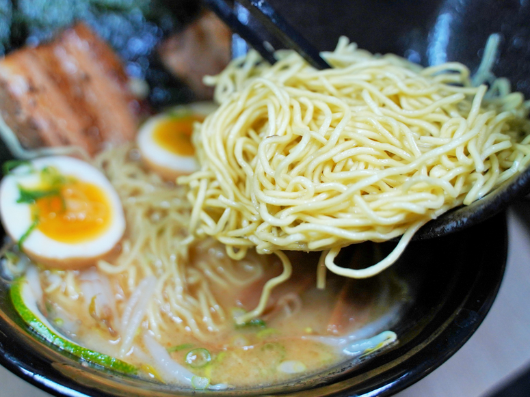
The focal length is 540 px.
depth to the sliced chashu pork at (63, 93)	25 centimetres
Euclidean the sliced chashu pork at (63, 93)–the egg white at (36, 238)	8 centimetres
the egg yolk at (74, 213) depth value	21 centimetres
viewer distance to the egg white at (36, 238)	20 centimetres
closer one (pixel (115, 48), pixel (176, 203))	Pixel (176, 203)
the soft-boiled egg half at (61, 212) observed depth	21 centimetres
